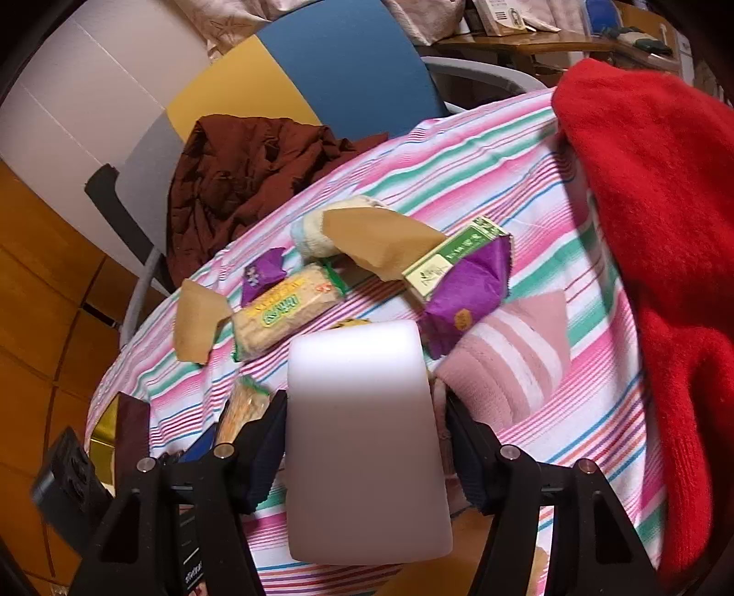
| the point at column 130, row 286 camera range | 1.109 meters |
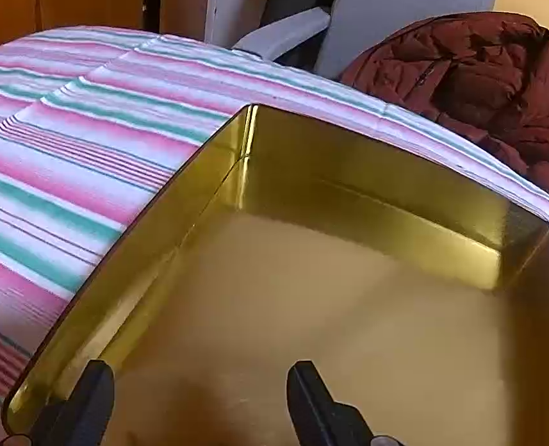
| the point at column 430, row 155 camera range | 0.401 meters |
